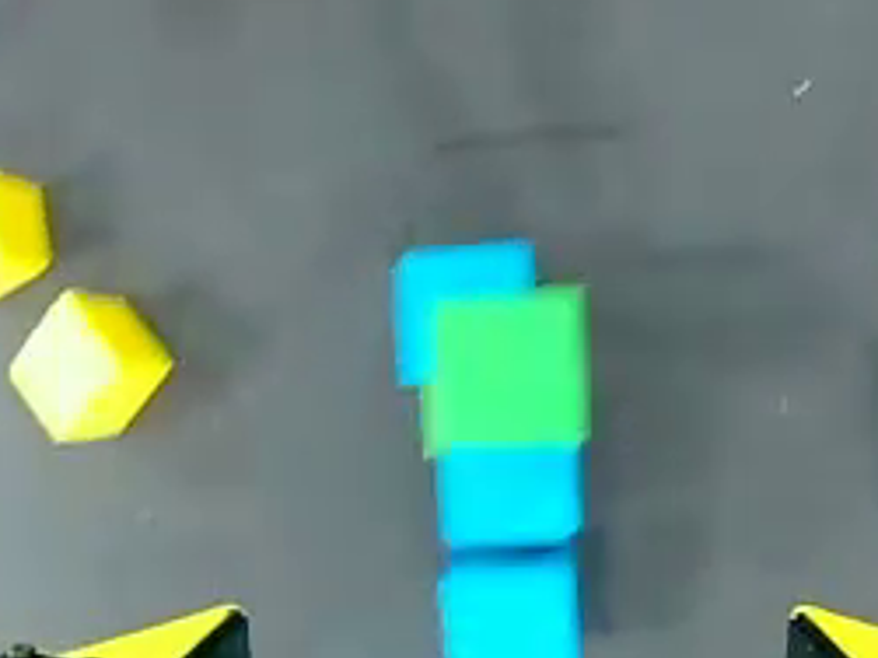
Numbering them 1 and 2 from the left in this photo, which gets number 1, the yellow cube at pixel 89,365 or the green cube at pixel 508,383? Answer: the yellow cube
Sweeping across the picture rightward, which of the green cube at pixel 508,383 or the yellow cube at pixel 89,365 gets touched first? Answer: the yellow cube
